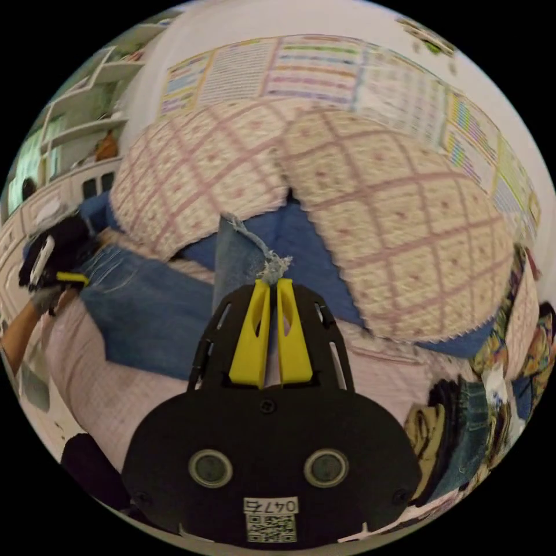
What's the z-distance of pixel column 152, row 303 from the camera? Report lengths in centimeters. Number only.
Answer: 50.6
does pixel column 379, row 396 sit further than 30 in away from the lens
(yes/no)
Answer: No
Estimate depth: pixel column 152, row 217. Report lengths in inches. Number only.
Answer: 24.1
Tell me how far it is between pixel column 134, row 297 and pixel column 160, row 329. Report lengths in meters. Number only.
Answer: 0.208
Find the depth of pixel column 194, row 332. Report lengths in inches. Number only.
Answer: 18.7
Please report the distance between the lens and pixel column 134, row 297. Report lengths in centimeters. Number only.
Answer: 49.3
